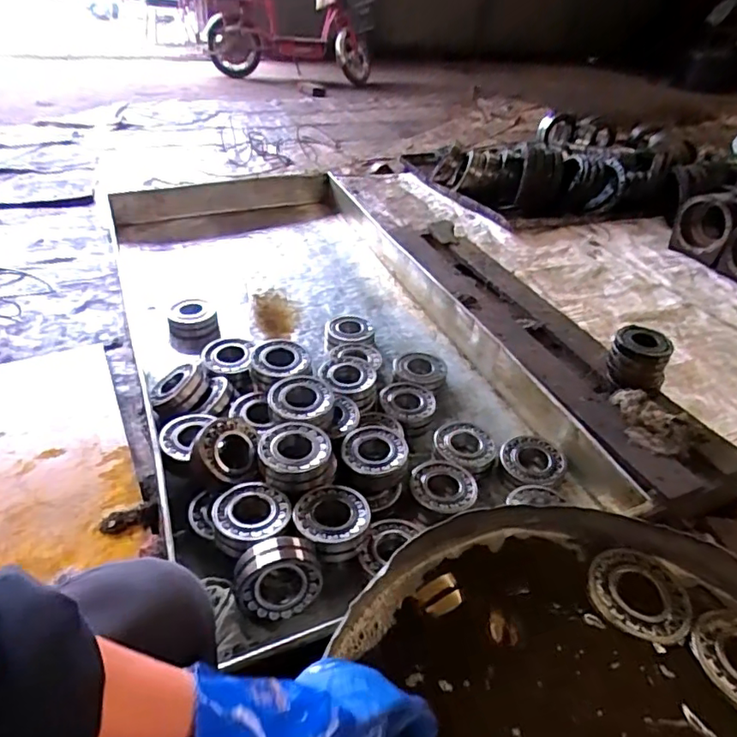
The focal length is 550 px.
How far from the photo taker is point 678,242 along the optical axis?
1687 millimetres

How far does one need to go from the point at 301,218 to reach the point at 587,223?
2.987ft

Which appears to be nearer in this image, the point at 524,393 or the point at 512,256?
the point at 524,393

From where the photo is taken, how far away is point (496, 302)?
4.346 feet

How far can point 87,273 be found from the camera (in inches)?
58.00

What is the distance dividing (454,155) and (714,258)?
2.736ft

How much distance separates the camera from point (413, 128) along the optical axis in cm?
217.7

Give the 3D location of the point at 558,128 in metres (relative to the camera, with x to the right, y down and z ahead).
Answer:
(0.700, -0.886, 2.031)

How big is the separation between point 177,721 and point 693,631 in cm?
51.7

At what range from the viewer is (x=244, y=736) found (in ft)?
1.05

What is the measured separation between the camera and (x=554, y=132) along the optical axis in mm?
2033

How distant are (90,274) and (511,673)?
55.27 inches

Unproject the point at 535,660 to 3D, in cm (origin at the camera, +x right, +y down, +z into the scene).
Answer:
(16.2, 28.3, 53.5)

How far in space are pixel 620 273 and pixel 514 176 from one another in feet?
1.50

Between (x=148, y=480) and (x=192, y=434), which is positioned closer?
(x=192, y=434)

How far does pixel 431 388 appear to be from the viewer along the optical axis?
1.03m

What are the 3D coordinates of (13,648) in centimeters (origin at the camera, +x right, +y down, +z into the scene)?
(-17.1, 13.5, 26.6)

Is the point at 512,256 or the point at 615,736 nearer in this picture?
the point at 615,736

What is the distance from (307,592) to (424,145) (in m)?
1.91

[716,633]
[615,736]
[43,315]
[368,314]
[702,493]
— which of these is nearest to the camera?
[615,736]

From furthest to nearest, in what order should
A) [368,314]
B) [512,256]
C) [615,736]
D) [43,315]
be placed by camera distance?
[512,256]
[43,315]
[368,314]
[615,736]

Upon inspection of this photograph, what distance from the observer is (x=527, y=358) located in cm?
115.4

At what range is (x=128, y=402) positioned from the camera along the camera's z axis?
1.13 metres
